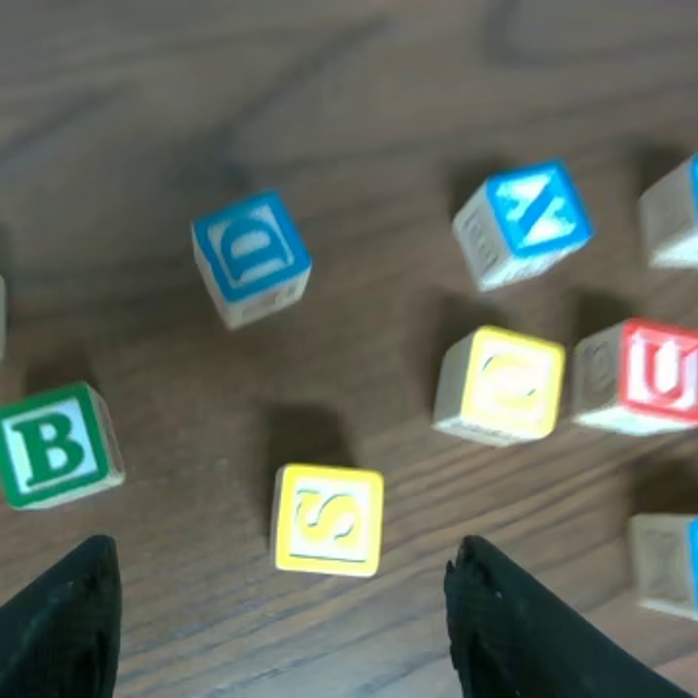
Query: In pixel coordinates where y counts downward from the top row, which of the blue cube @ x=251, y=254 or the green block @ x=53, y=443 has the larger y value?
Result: the green block
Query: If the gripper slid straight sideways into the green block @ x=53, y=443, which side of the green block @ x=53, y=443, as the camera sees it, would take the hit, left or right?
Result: right
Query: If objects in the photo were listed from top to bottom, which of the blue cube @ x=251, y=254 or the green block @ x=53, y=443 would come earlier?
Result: the blue cube
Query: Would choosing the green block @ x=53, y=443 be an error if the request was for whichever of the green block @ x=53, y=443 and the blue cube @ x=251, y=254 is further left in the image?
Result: no
